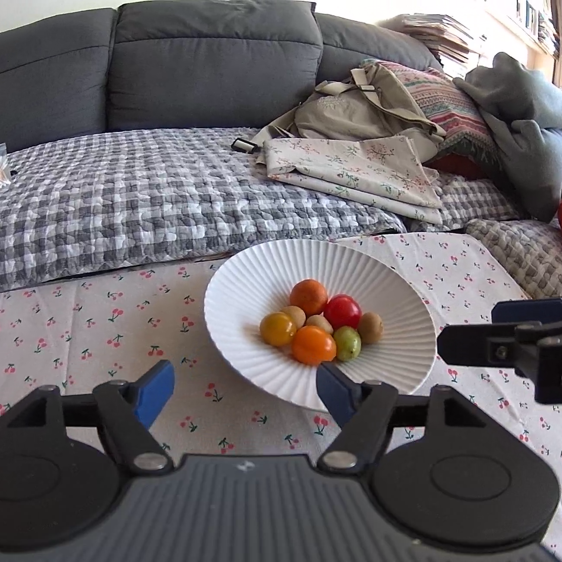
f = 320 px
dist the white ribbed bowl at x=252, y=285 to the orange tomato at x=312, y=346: 9.2 centimetres
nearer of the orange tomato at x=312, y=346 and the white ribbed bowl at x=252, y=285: The orange tomato
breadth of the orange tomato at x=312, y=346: 3.7 centimetres
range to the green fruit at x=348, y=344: 26.2 centimetres
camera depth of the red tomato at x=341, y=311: 28.7 centimetres
